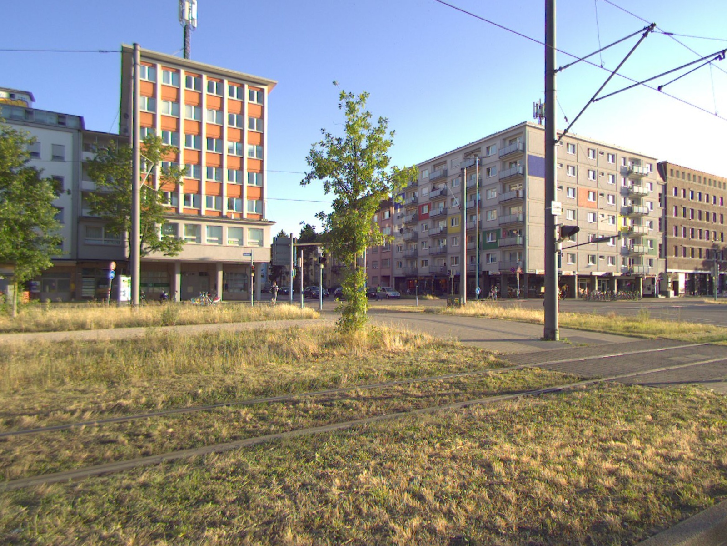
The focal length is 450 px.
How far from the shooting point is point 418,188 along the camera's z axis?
242 feet

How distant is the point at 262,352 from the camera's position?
9.15 meters

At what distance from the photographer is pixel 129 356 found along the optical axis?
8.69m

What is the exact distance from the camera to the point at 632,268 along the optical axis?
211ft

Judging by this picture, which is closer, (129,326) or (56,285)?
(129,326)

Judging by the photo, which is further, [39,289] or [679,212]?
[679,212]

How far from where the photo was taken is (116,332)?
12.4 metres

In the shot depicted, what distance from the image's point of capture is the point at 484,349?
9.60 metres

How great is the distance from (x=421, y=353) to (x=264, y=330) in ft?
14.6

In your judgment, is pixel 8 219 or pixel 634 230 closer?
pixel 8 219

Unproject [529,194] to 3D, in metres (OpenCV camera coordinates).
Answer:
(20.54, -9.27, 55.07)

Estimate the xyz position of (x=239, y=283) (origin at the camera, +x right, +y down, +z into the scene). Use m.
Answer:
(-14.74, 1.17, 53.62)

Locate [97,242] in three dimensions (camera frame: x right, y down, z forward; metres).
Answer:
(-27.09, -2.94, 46.26)

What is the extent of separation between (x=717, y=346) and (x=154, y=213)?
36876 mm

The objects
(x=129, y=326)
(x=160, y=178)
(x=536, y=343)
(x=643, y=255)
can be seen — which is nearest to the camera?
(x=536, y=343)

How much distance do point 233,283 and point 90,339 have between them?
43.1m

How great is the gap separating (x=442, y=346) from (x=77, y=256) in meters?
45.7

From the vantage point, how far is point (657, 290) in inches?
2748

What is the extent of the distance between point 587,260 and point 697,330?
51435 mm

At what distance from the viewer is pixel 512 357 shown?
8.83 meters

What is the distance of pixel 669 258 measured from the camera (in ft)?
232

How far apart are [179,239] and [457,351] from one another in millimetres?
33373

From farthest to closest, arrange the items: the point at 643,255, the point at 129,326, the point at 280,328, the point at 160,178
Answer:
the point at 643,255
the point at 160,178
the point at 129,326
the point at 280,328
